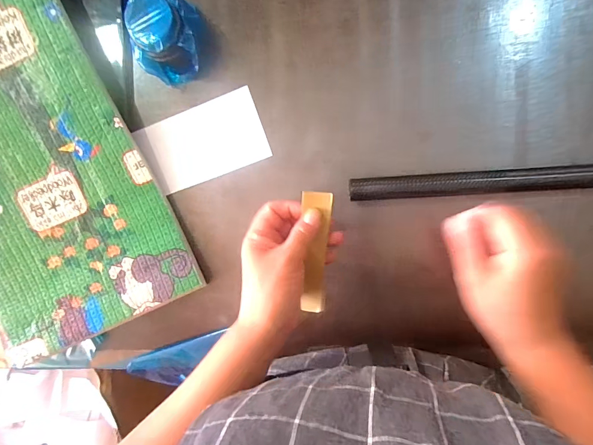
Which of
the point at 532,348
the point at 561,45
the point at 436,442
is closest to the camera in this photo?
the point at 436,442

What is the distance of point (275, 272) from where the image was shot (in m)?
0.303

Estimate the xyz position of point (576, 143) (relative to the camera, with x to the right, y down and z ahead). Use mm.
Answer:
(281, -80, 344)

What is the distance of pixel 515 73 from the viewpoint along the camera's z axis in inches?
13.54

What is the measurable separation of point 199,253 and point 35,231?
19.6 cm

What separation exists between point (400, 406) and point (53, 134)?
439 millimetres

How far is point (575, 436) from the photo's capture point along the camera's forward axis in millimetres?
250

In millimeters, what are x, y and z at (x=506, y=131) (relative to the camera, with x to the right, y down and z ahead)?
(218, -95, 356)

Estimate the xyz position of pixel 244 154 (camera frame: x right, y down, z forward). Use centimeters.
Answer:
(-5.7, -7.6, 39.2)

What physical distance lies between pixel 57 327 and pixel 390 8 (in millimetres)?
520

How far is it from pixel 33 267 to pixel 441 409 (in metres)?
0.461

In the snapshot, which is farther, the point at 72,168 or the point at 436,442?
the point at 72,168

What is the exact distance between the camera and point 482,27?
345 mm

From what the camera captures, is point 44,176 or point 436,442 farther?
point 44,176

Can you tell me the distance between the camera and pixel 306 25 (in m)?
0.370

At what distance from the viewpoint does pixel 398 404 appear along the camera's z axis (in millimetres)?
204

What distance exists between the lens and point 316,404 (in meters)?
0.205

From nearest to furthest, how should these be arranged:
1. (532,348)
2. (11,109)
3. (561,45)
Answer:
(532,348) → (561,45) → (11,109)

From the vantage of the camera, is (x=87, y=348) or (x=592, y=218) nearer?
(x=592, y=218)

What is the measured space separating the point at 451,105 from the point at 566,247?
0.189 m

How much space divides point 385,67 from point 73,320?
0.462m

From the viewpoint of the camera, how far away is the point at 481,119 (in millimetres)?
359

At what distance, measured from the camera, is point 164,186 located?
413 millimetres
